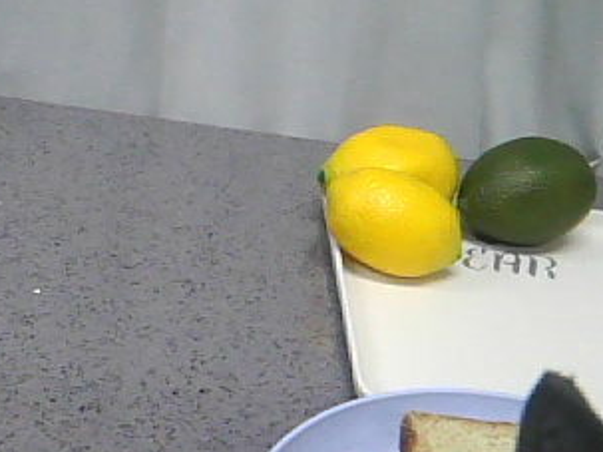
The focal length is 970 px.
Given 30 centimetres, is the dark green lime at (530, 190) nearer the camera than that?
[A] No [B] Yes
A
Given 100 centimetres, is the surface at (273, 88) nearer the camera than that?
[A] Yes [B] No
A
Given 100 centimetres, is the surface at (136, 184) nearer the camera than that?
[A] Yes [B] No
A
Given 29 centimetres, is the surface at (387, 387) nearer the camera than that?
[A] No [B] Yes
A
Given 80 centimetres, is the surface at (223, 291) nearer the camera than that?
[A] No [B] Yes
B
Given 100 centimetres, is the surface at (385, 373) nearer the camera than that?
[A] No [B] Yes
B
